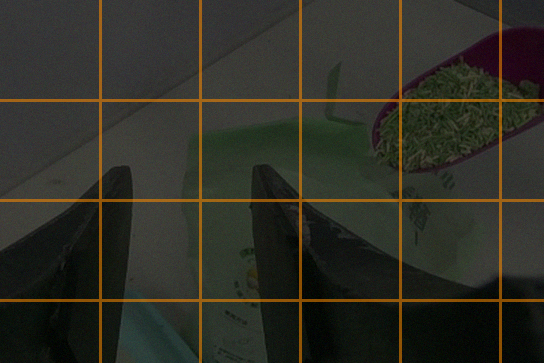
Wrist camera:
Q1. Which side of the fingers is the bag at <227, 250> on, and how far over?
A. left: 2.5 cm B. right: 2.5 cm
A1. B

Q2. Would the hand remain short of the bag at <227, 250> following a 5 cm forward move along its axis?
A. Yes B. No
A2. A

